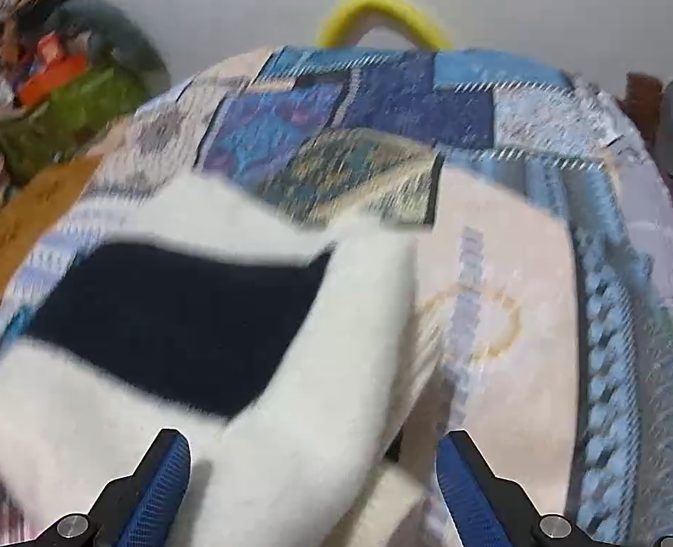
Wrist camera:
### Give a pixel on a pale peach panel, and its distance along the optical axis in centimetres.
(502,315), 23.0 cm

